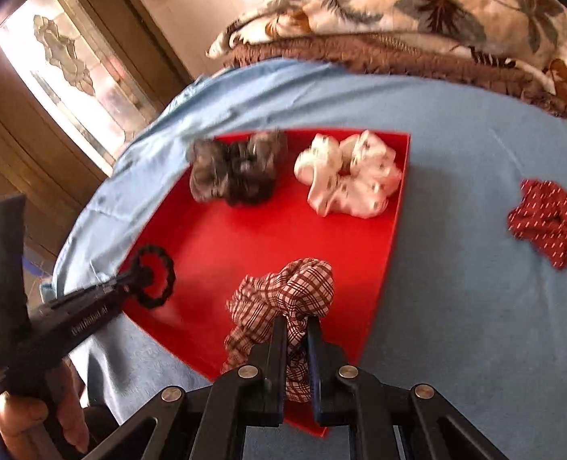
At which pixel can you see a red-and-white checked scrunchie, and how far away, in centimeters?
(289, 295), 11.5 centimeters

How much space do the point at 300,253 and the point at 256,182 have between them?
8.2 centimetres

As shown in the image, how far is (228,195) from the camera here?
0.724ft

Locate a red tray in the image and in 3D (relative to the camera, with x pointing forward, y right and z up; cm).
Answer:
(224, 238), at (22.9, -5.5, -0.8)

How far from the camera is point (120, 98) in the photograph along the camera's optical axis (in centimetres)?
75.3

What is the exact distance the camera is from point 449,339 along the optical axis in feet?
0.391

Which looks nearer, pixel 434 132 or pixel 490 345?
pixel 490 345

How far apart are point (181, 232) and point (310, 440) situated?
0.765 ft

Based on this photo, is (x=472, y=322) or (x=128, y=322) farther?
(x=128, y=322)

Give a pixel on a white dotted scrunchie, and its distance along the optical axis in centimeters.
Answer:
[349, 174], 19.6 centimeters

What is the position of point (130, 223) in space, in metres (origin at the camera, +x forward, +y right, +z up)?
(0.326, -0.233, 0.016)

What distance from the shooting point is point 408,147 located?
178 mm

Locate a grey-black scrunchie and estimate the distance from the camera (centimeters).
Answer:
[236,170], 21.9 centimeters

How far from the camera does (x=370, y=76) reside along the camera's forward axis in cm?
36.0

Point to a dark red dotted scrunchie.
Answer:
[551, 222]

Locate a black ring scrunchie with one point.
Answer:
(162, 276)

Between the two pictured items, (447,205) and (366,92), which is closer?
(447,205)

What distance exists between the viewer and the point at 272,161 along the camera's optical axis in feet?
0.723

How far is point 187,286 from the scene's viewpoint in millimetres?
210

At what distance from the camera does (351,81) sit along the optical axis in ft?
1.181

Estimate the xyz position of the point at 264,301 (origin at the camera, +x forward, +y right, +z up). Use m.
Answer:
(0.125, -0.010, -0.037)

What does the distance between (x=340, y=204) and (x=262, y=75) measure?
0.441 meters

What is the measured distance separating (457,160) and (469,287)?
137 millimetres
